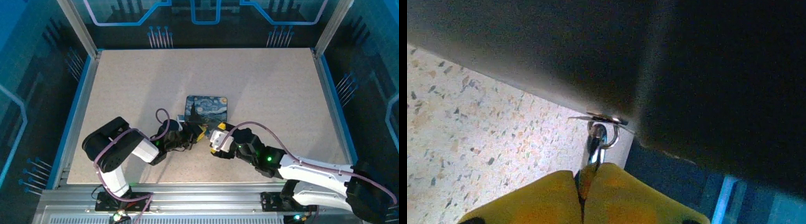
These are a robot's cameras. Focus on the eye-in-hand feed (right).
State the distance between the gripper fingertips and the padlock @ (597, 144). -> The fingertips are 0.7 in from the padlock @ (597, 144).
